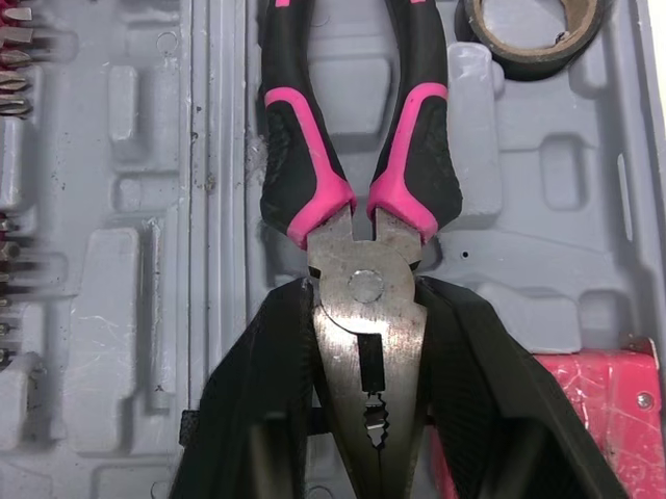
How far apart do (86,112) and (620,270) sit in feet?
0.57

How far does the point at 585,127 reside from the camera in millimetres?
123

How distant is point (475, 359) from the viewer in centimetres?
6.4

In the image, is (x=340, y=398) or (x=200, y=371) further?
(x=200, y=371)

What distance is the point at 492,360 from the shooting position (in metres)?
0.06

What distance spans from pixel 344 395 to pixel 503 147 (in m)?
0.09

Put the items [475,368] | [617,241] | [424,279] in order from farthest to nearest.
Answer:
[617,241] > [424,279] > [475,368]

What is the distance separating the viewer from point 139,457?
0.398 ft

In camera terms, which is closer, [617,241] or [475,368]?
[475,368]

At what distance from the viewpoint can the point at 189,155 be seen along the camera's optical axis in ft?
0.37

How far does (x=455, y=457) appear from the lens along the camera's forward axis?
0.228 ft

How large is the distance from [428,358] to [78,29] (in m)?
0.15

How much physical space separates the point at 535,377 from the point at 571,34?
10.9 cm

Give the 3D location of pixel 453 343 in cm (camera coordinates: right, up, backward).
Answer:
(2.1, -1.5, -7.1)

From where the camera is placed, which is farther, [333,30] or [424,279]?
[333,30]

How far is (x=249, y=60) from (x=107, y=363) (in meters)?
0.10

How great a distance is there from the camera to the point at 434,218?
9.3cm

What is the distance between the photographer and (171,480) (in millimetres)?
121

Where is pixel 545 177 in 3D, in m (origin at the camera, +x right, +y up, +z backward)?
(0.065, 0.024, -0.124)

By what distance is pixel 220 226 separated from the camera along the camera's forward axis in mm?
112

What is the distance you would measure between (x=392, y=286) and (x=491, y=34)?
8.8cm

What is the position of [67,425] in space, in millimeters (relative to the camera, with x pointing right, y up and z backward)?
(-73, -46, -111)

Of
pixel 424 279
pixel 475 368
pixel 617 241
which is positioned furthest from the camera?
pixel 617 241
